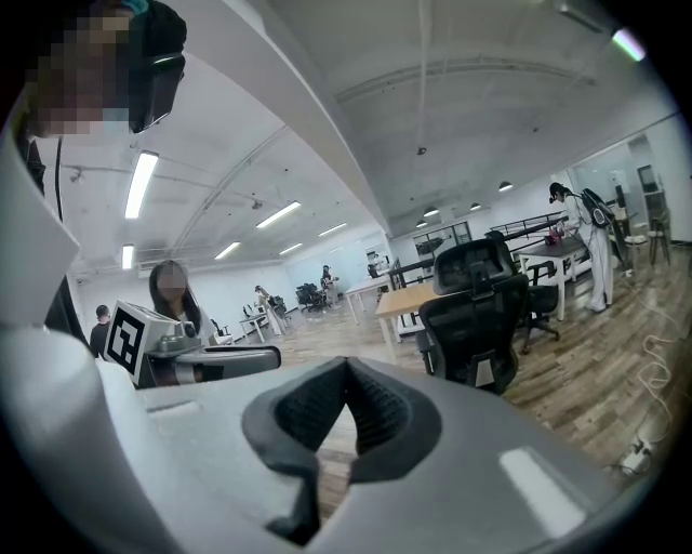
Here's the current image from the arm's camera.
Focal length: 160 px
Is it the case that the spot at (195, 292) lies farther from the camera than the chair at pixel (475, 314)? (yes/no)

yes

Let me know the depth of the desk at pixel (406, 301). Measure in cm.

163

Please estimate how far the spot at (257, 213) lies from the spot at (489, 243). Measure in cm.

526

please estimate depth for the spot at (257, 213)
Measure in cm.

432

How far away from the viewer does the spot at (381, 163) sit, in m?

3.57

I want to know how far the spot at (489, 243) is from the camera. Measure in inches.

21

